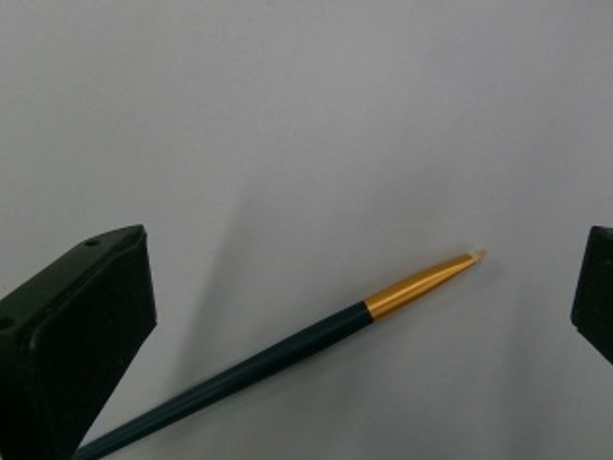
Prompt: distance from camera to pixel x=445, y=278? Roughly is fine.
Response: 0.13 m

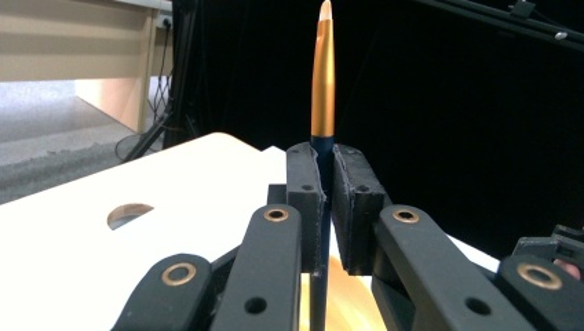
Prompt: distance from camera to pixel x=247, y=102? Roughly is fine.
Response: 1.32 m

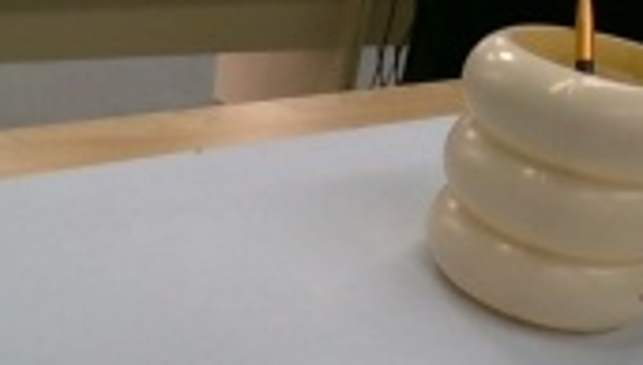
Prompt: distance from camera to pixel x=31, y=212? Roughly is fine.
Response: 0.34 m

